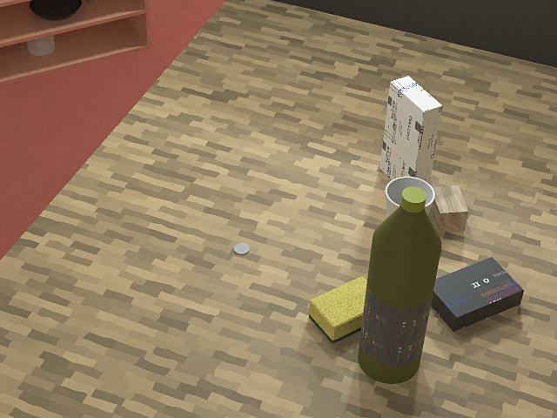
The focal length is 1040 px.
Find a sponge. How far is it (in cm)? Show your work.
Pixel: (339, 310)
Opposite edges: (333, 289), (354, 333)
Size in pixels = sqrt((354 - 333)**2 + (333 - 289)**2) = 49 px
True size ~ 7.1 cm
Depth = focal length * true size / size in pixels = 1040 * 7.1 / 49 = 150.7 cm
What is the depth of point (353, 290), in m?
1.521
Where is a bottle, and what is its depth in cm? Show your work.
Pixel: (399, 291)
Opposite edges: (367, 279), (432, 290)
Size in pixels = sqrt((432 - 367)**2 + (290 - 279)**2) = 66 px
True size ~ 8.5 cm
Depth = focal length * true size / size in pixels = 1040 * 8.5 / 66 = 133.9 cm
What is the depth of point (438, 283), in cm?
154.4
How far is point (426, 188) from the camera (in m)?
1.634
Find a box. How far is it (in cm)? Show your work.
Pixel: (474, 293)
Opposite edges: (464, 267), (485, 318)
Size in pixels = sqrt((485 - 464)**2 + (318 - 267)**2) = 55 px
True size ~ 8.5 cm
Depth = focal length * true size / size in pixels = 1040 * 8.5 / 55 = 160.7 cm
